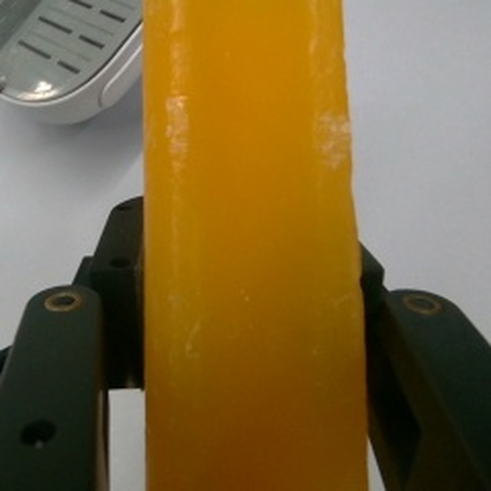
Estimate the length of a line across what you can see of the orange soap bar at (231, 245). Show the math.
Actual size ≈ 3.5 cm
Opposite edges: (147, 246), (357, 244)
Size in pixels = √((357 − 147)² + (246 − 244)²) = 210 px
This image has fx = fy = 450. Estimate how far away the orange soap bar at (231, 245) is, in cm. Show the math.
Depth = focal length × actual size / size in pixels = 450 × 3.5 / 210 = 7.5 cm
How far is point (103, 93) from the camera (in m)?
0.198
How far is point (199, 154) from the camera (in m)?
0.074
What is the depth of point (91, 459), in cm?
4.9
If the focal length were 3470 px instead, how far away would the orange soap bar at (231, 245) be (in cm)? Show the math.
Depth = focal length × actual size / size in pixels = 3470 × 3.5 / 210 = 57.8 cm
